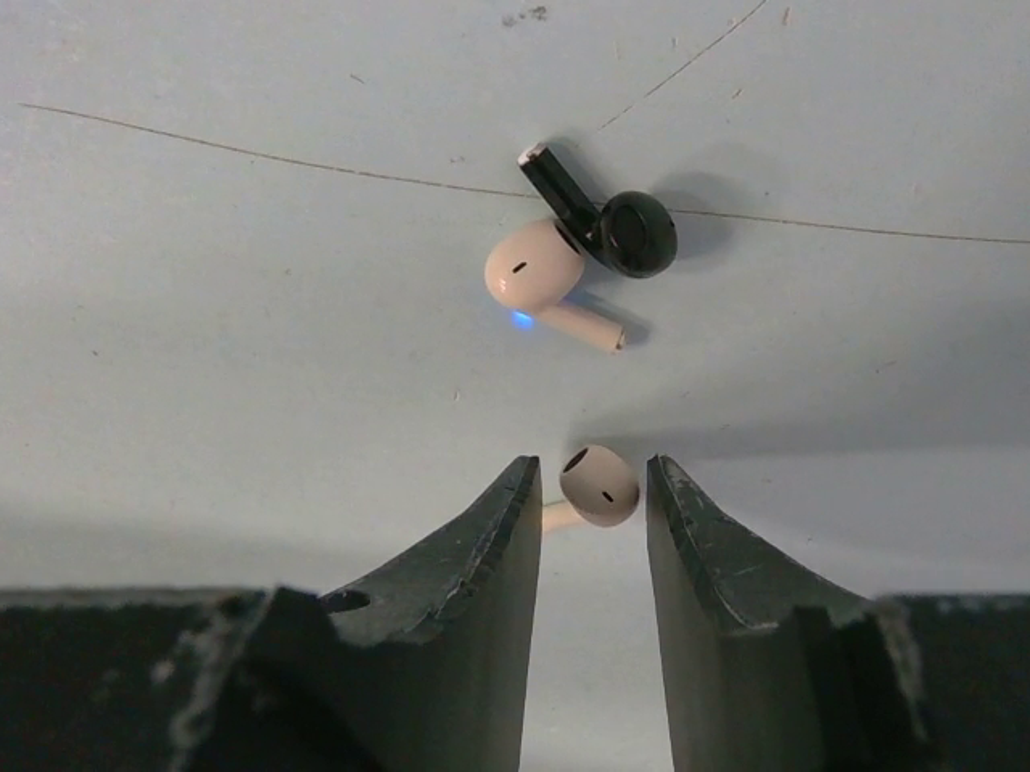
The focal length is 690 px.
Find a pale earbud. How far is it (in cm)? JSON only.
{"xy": [604, 486], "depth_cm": 14.8}
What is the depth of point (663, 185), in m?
0.13
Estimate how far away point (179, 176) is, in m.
0.13
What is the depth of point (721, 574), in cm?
8.1
